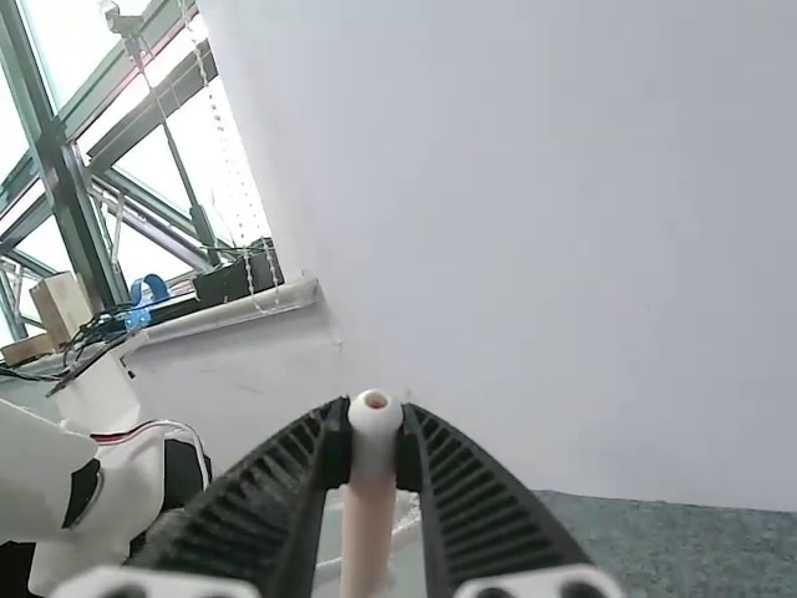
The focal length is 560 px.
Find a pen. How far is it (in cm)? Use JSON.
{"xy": [370, 500], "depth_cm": 12.8}
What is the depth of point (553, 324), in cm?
55.8
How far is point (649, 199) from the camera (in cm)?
46.6
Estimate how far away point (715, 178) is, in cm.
42.8
